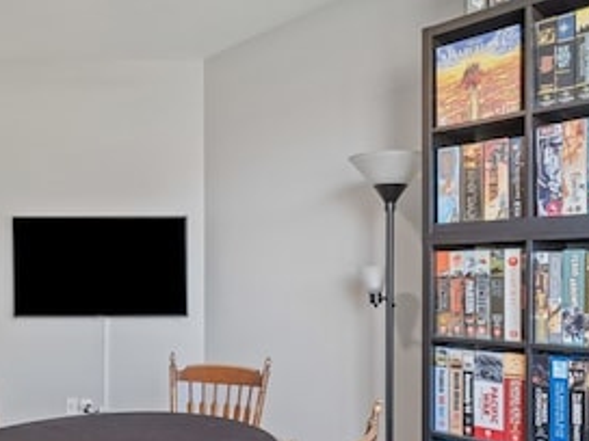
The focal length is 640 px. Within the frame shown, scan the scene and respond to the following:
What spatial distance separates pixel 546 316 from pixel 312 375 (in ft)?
5.20

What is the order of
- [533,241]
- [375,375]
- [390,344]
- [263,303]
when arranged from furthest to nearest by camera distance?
[263,303] > [375,375] > [390,344] > [533,241]

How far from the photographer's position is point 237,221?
3.93m

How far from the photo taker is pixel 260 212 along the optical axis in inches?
148

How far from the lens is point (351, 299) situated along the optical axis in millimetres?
3198

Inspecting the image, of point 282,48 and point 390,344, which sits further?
point 282,48

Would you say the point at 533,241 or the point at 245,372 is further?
the point at 245,372

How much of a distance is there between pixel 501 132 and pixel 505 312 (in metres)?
0.66

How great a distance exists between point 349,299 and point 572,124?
148cm

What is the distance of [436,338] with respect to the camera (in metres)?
2.31

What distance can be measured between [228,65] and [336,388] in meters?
2.10

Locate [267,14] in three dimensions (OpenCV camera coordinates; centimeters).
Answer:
(-15, -109, 358)

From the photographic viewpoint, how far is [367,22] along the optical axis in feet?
10.6

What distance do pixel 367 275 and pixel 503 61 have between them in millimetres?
1039

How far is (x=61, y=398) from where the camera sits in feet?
13.6

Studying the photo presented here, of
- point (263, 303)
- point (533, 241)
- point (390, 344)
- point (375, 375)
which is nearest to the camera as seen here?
point (533, 241)

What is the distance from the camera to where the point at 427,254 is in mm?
2338

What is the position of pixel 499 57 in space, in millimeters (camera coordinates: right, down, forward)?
(674, -530, 2219)

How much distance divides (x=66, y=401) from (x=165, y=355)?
2.47ft

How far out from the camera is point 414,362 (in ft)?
9.50

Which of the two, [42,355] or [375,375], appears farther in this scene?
[42,355]

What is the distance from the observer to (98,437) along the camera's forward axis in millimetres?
1992

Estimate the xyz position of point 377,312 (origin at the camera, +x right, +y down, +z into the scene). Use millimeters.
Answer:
(398, 453, 3079)
